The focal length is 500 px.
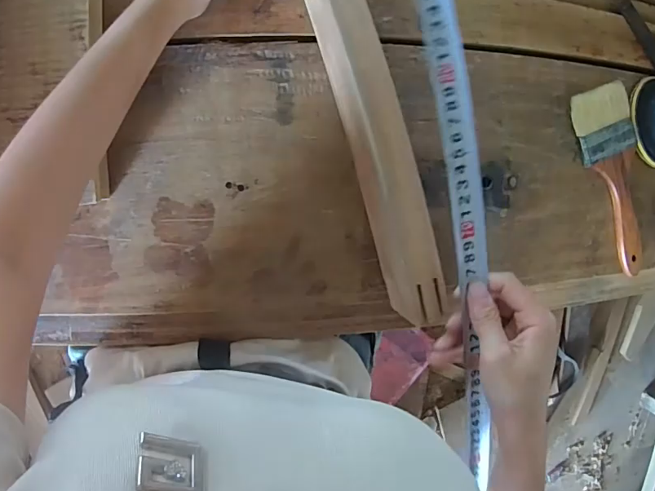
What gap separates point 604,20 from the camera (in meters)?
0.414

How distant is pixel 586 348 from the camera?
4.651 feet

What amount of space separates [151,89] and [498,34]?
0.967ft

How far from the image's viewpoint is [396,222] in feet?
1.101

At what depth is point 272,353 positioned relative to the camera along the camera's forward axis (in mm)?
378

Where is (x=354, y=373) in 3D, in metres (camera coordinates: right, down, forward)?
(0.024, 0.111, 0.426)

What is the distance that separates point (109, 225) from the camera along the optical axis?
35.4 cm

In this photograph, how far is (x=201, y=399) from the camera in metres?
0.212

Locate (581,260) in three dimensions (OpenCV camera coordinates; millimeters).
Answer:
(246, 17, 441)

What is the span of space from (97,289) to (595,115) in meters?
0.459

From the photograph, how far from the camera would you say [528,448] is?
302 millimetres

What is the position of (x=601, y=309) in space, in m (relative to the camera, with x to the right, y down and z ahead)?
(0.905, 0.216, 1.463)

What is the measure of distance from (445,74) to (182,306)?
25.3cm

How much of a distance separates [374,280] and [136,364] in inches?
7.82

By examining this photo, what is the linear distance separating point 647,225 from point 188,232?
454 mm

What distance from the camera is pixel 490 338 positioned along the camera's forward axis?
0.313m

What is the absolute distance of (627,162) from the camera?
1.397 feet
